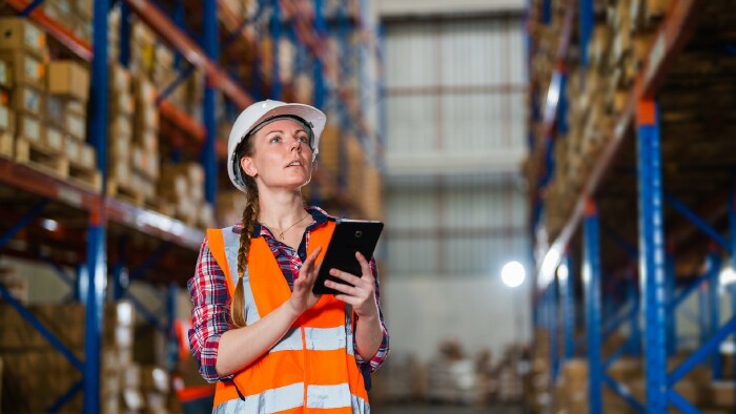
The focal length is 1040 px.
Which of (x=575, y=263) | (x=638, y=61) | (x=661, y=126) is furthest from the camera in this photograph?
(x=575, y=263)

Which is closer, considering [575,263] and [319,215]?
[319,215]

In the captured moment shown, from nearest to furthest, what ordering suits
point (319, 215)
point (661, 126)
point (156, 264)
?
point (319, 215)
point (661, 126)
point (156, 264)

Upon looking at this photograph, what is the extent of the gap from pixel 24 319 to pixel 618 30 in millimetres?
4700

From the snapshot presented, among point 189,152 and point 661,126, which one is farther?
point 189,152

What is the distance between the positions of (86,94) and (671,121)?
3.94 metres

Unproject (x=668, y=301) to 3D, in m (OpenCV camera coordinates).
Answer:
(3.60, 1.13, 12.48)

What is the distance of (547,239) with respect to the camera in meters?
14.5

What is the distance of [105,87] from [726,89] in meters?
4.28

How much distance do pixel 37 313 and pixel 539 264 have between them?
1093 centimetres

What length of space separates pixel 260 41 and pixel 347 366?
12291 mm

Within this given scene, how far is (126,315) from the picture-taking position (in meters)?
8.36

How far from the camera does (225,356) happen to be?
229 cm

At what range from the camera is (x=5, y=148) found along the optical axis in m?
6.09

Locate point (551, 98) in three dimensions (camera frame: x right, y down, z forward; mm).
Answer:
(2160, -1281, 12273)

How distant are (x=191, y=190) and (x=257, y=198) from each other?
7.50 m

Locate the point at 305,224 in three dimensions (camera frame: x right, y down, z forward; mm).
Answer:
(-153, 42, 2549)

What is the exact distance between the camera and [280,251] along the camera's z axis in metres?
2.45

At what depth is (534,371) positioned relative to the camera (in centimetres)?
1811

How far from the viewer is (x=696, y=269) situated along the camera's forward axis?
14656 mm

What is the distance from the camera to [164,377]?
32.3 ft

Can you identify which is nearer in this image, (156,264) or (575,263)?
(156,264)

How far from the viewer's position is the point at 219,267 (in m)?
2.41
